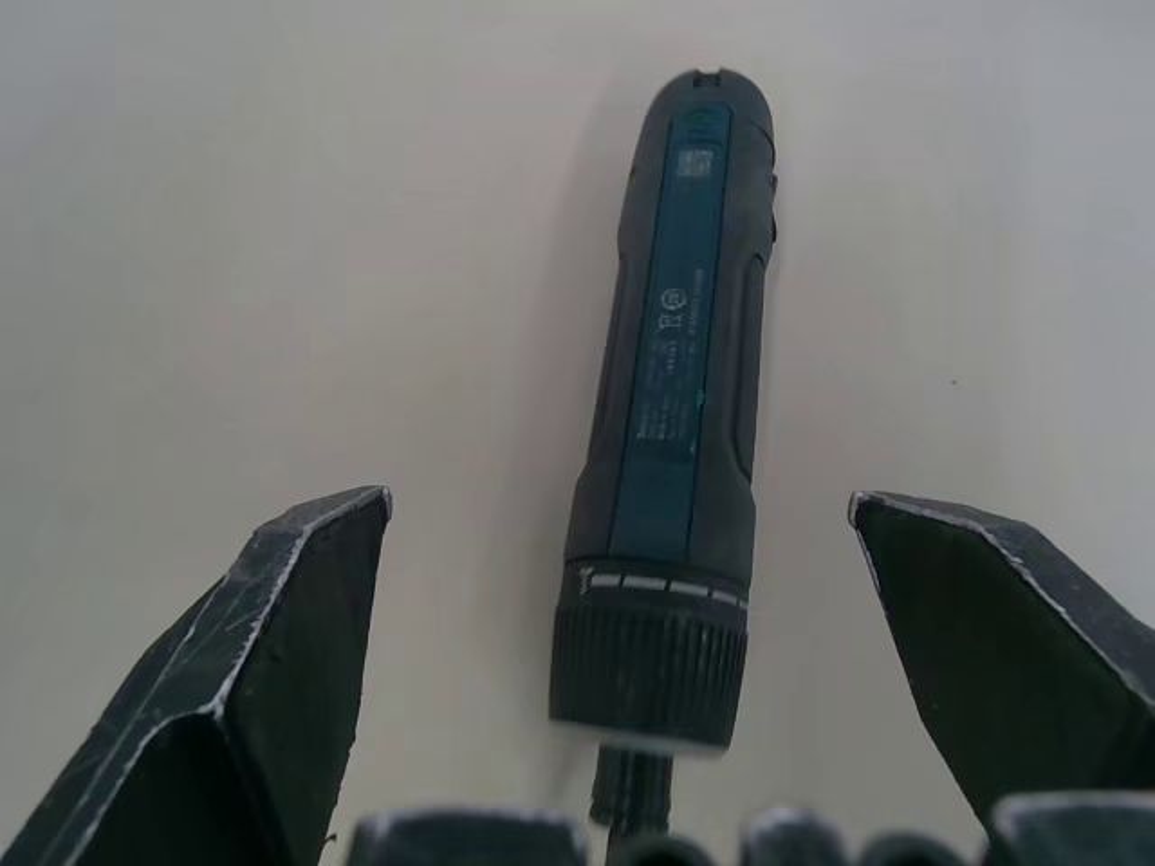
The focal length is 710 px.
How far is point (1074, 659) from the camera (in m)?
0.062
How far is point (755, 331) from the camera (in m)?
0.153
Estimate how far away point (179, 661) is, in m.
0.060
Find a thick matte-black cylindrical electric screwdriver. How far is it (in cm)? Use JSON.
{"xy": [659, 545], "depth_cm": 12.8}
